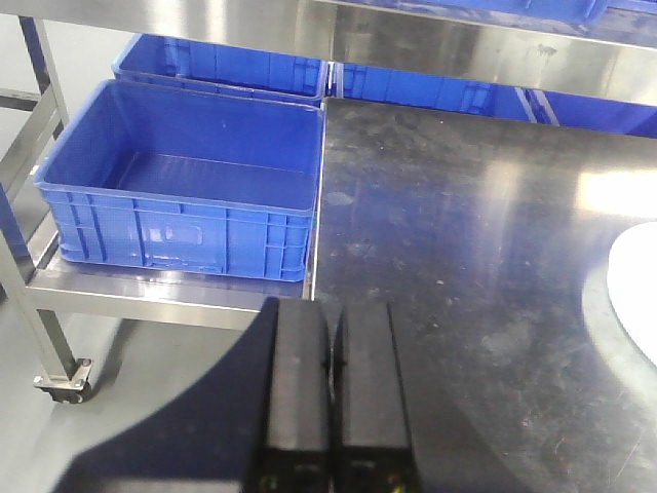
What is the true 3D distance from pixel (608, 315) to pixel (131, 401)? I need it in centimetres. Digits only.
100.1
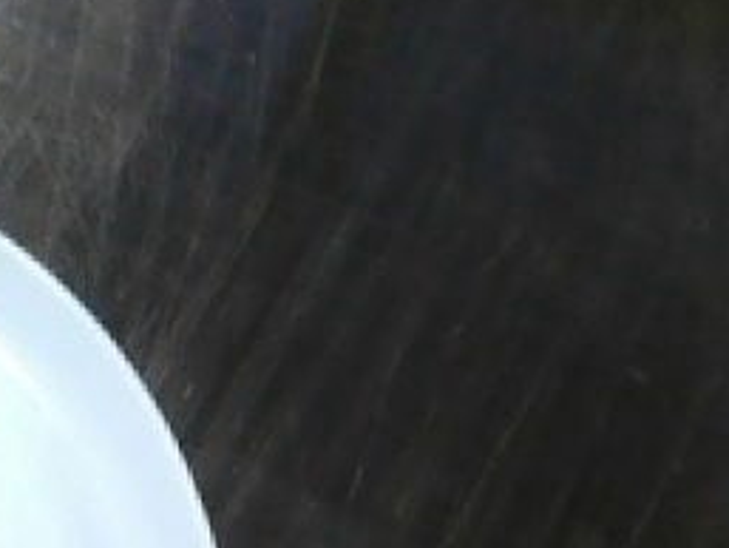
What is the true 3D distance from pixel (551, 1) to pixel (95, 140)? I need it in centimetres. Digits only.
9.3
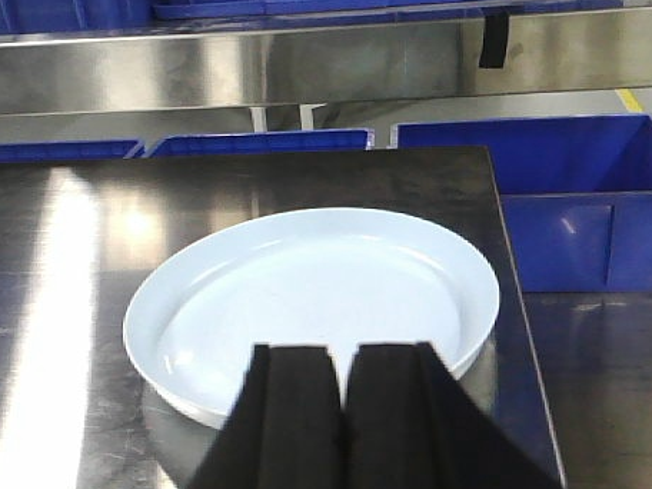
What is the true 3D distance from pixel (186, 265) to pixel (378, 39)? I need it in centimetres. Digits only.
23.6
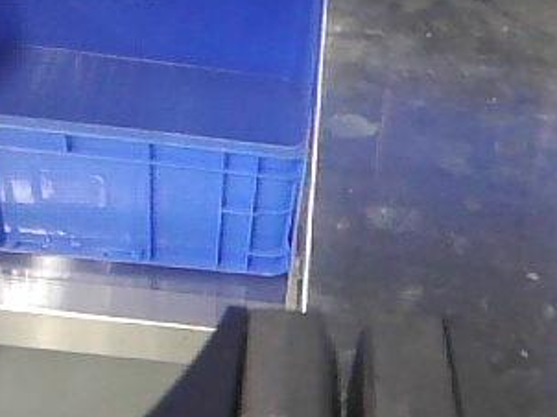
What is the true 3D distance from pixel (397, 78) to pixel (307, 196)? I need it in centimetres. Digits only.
9.6
